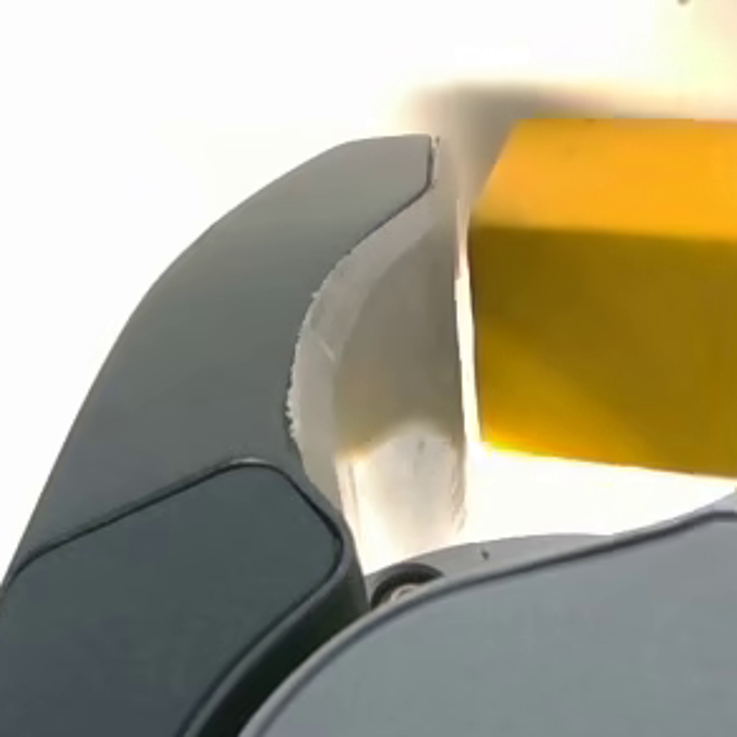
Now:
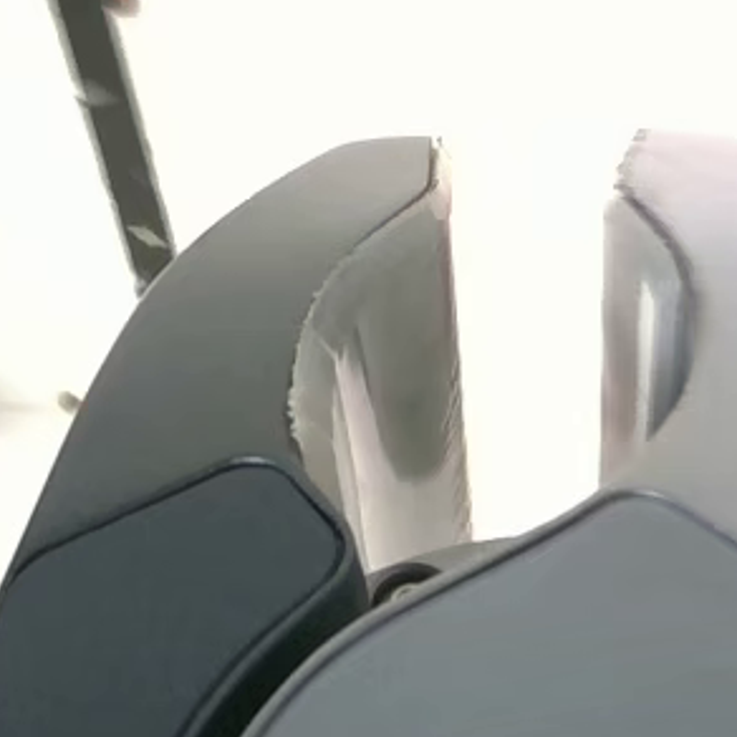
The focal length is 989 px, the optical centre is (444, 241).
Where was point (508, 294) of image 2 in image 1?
out of view
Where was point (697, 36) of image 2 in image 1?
out of view
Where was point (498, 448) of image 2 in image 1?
out of view
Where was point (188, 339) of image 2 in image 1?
on the gripper
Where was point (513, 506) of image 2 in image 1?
out of view
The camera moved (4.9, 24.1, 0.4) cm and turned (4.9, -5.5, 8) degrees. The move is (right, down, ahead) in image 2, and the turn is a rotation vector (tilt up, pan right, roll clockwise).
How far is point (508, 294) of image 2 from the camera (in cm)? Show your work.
Match in image 1: out of view, so can't triangulate
Estimated depth ≈ 28.1 cm
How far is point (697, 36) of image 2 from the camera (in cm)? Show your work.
Match in image 1: out of view, so can't triangulate
Estimated depth ≈ 23.6 cm
